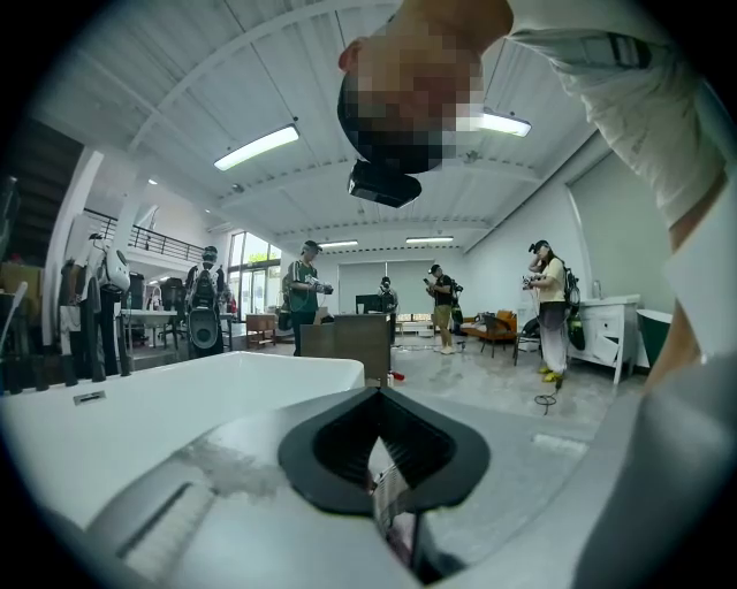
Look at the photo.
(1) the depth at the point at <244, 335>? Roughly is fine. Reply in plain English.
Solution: About 3.1 metres from the camera.
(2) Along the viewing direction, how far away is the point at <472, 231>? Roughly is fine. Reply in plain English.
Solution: Somewhere near 4.0 metres.
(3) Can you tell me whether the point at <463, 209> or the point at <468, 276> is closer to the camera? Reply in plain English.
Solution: The point at <463, 209> is closer to the camera.
